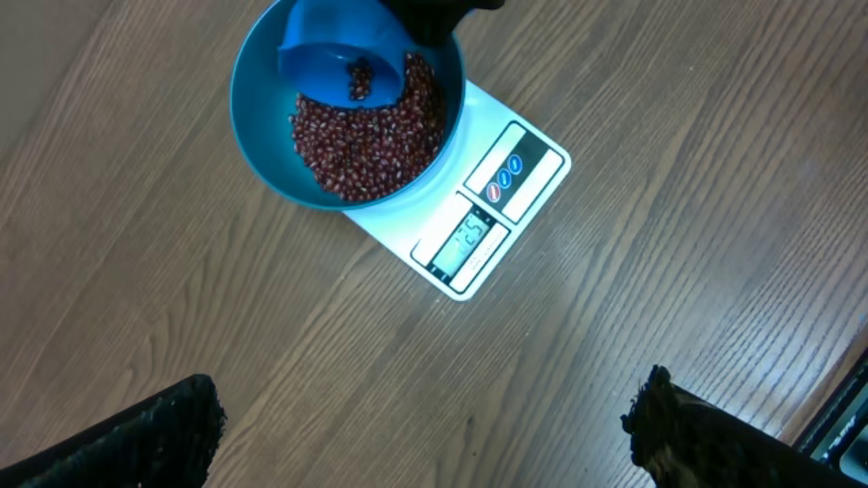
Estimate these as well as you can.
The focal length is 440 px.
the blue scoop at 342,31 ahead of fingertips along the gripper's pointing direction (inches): 8.8
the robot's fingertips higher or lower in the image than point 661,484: higher
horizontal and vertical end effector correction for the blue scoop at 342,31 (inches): 2.2 left, then 2.8 up
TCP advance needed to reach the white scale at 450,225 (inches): 10.3
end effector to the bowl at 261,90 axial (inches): 10.9
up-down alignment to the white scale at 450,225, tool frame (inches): 2.9 down
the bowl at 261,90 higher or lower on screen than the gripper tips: higher
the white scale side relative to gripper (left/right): right
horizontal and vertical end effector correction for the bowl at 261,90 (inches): 5.2 left, then 1.2 up
